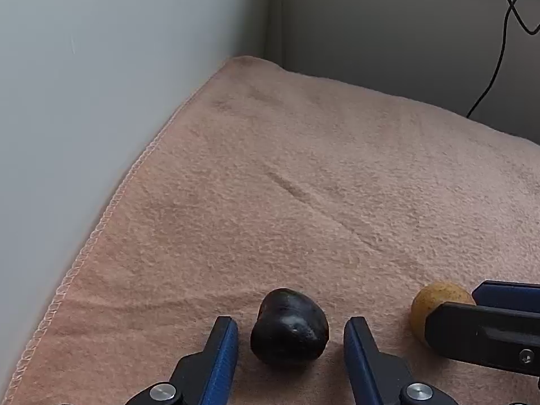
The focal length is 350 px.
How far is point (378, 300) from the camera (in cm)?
13.9
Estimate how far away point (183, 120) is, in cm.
19.1
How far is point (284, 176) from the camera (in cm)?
17.7
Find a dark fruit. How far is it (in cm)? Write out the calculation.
Position in the image: (290, 334)
Endpoints: (280, 365), (303, 294)
Span in the image = sqrt((303 - 280)^2 + (365 - 294)^2) = 75 px
Real span ≈ 2.5 cm
Distance = focal length * real span / span in the image = 350 * 2.5 / 75 = 11.7 cm
